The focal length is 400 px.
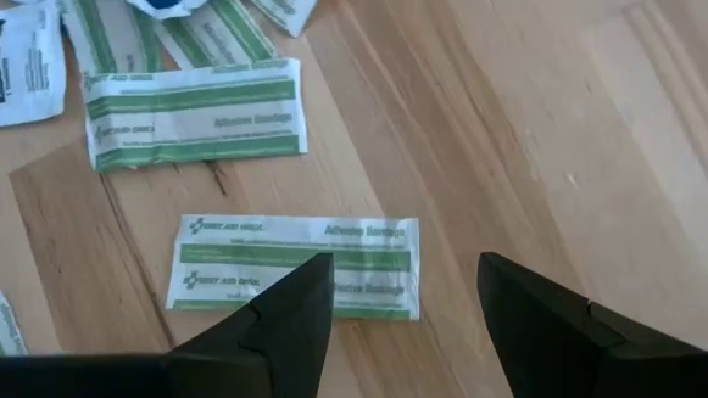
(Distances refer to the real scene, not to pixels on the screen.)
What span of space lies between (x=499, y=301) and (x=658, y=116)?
9.4 cm

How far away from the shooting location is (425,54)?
14.1cm

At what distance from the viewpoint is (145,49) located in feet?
0.506

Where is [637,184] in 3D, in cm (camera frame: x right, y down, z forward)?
(9.4, -0.5, 12.5)

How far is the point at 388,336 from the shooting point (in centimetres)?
13.3

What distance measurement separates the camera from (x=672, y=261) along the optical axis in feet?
0.396

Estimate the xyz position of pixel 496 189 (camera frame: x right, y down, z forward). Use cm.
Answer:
(4.9, -0.3, 13.2)

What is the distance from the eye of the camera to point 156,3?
0.479ft

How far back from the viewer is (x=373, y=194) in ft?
0.454

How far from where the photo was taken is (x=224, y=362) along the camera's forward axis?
0.046m

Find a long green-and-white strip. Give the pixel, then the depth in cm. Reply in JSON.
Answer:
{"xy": [247, 256], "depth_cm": 14.3}

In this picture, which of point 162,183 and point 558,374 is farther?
point 162,183

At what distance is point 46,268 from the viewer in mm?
155

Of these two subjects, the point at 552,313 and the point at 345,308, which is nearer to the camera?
the point at 552,313

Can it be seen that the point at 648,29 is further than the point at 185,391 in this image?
Yes

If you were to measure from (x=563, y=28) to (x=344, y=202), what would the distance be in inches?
3.89

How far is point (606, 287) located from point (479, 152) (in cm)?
6.0

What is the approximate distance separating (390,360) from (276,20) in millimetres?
130
